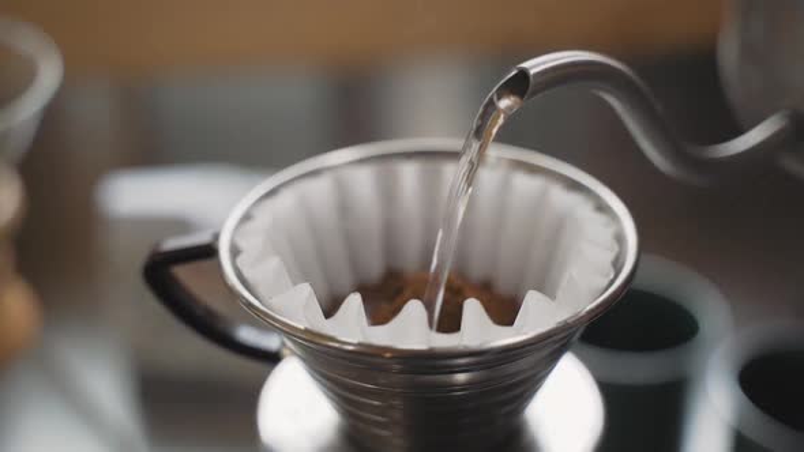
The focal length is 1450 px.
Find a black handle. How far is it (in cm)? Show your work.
Position in the image: (199, 309)
Opposite edges: (154, 248), (269, 361)
Size in pixels = sqrt((269 - 154)^2 + (361 - 248)^2) = 161 px
Physical size: about 4.3 cm
Distance from the camera = focal length * physical size / size in pixels = 1450 * 4.3 / 161 = 38.7 cm
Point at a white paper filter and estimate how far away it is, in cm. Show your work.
Position in the image: (404, 234)
Opposite edges: (237, 248), (616, 248)
Size in pixels = 616 - 237 = 379 px
Physical size: about 10.5 cm
Distance from the camera = focal length * physical size / size in pixels = 1450 * 10.5 / 379 = 40.2 cm
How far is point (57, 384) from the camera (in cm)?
49.1
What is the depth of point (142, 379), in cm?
48.3
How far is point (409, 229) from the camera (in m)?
0.412
